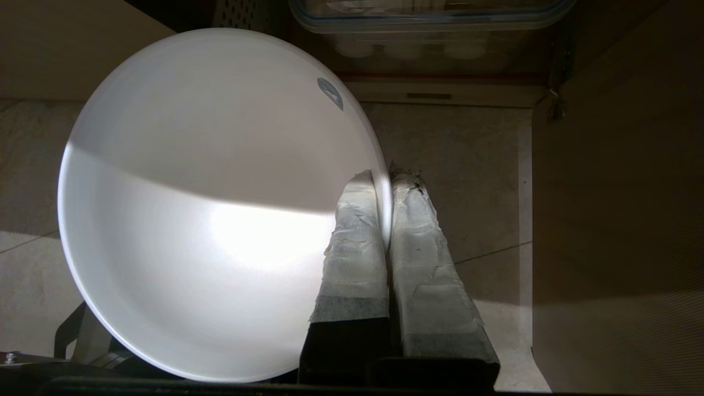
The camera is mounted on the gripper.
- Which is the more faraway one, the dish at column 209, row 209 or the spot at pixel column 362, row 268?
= dish at column 209, row 209
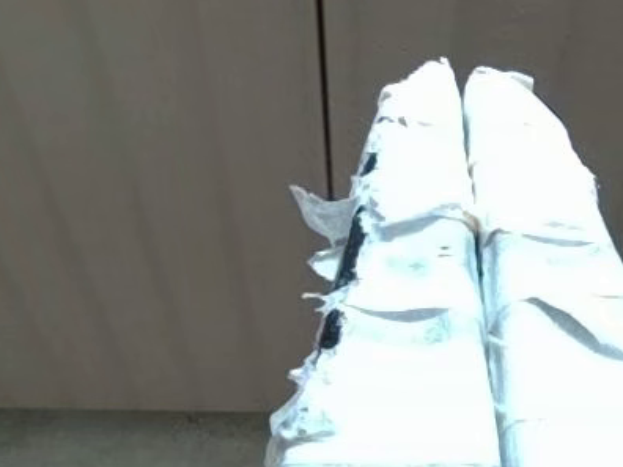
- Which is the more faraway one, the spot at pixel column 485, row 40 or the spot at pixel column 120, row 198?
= spot at pixel column 120, row 198
